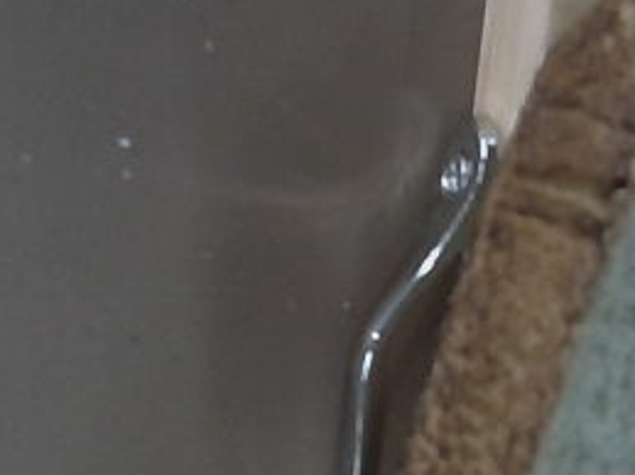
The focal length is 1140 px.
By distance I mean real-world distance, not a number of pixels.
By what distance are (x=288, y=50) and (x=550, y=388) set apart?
6.7cm

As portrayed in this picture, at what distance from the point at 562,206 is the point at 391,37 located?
0.058m

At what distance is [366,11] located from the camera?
161 millimetres

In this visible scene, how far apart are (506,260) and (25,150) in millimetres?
71

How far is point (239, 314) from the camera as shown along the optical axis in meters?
0.169

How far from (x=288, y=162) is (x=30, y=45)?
3.8 centimetres

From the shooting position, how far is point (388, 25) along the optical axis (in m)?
0.162

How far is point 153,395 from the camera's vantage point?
16.9cm

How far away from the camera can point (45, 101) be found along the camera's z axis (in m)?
0.152

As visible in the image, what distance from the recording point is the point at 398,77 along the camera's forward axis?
0.165 metres

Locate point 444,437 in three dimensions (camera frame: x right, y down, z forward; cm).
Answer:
(1.3, 2.1, 11.7)

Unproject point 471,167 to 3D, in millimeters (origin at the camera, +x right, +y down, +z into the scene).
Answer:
(23, -10, 171)

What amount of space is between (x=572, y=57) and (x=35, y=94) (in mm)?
69

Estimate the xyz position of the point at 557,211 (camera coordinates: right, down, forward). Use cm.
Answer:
(2.4, -0.3, 11.3)

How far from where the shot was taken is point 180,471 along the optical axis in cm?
17.4

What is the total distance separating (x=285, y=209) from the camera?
16.6cm

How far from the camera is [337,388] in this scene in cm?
17.7

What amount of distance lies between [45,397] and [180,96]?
4.8 centimetres
